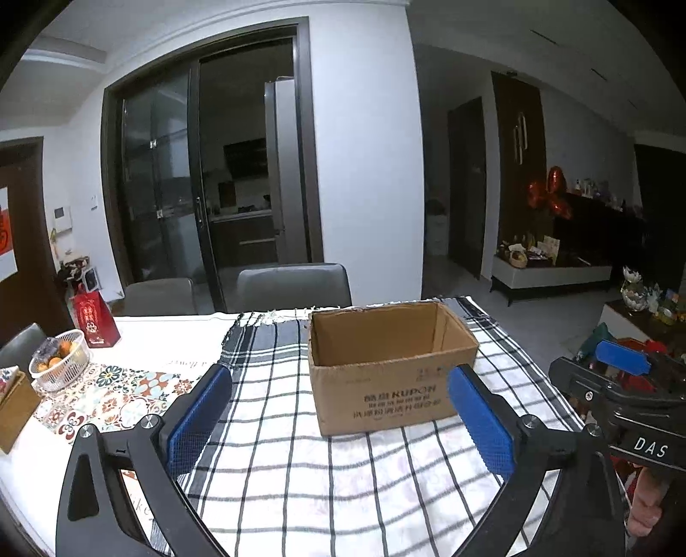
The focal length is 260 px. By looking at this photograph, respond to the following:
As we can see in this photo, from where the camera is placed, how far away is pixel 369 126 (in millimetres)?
1211

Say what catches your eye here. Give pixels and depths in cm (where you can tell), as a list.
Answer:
- open brown cardboard box (386, 364): 30.9 cm
- black-and-white checked cloth (343, 471): 31.0 cm
- red gift bag (94, 317)

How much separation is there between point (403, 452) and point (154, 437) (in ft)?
1.20

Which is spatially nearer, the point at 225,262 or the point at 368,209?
the point at 368,209

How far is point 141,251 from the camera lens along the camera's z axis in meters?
1.53

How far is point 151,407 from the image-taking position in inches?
15.93

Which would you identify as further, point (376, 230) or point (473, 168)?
point (473, 168)

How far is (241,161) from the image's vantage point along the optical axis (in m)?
3.15

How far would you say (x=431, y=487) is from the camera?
26.8 cm

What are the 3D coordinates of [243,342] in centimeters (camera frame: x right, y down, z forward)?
(-24.4, 13.0, 62.9)

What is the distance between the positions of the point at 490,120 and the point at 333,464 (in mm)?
2934

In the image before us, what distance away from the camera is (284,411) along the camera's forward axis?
1.391 ft

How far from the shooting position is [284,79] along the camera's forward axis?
1257mm

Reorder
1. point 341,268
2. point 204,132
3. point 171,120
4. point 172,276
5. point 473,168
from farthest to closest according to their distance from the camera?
1. point 204,132
2. point 473,168
3. point 172,276
4. point 171,120
5. point 341,268

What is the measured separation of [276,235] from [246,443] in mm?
1525

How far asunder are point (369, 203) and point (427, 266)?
2006 millimetres

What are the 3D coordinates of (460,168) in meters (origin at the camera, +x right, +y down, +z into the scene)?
(1.512, -1.544, 2.809)

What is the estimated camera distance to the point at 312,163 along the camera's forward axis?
1.29 meters
